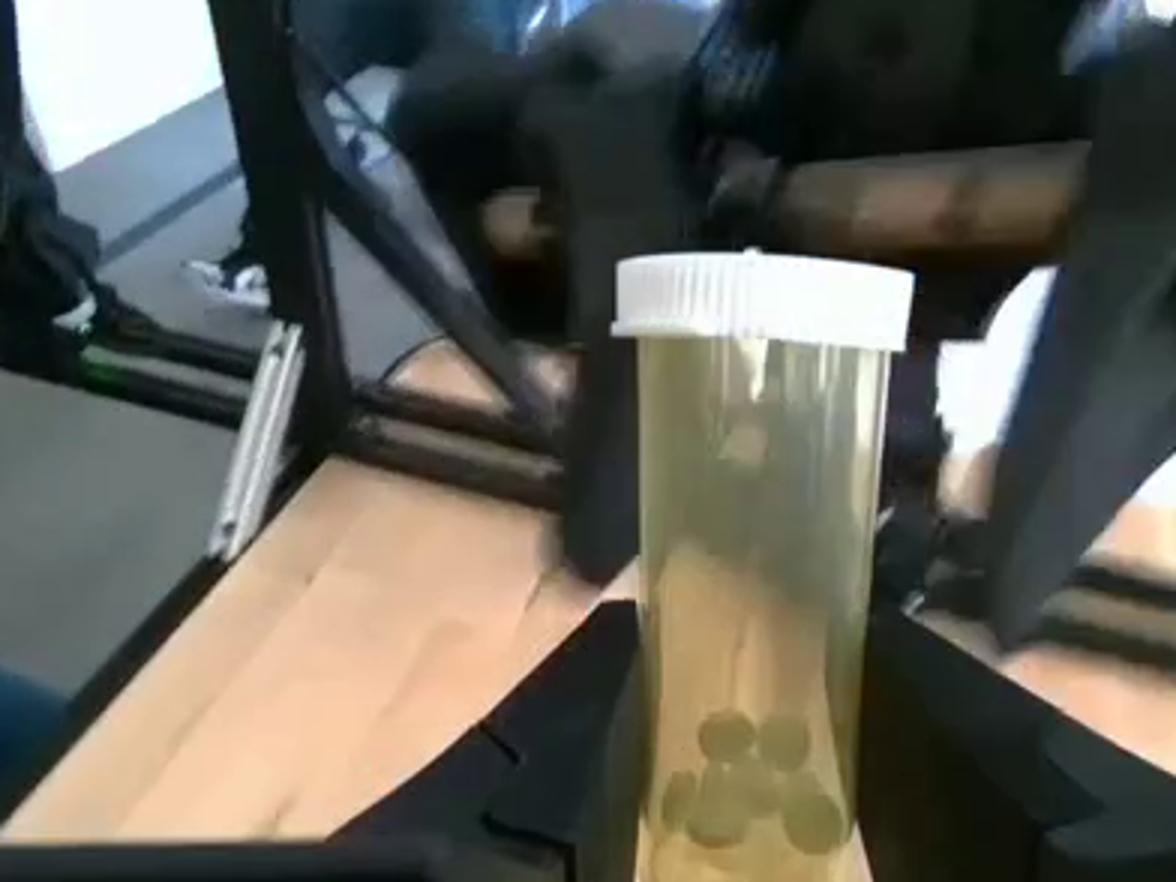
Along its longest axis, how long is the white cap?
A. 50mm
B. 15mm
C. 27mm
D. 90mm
C
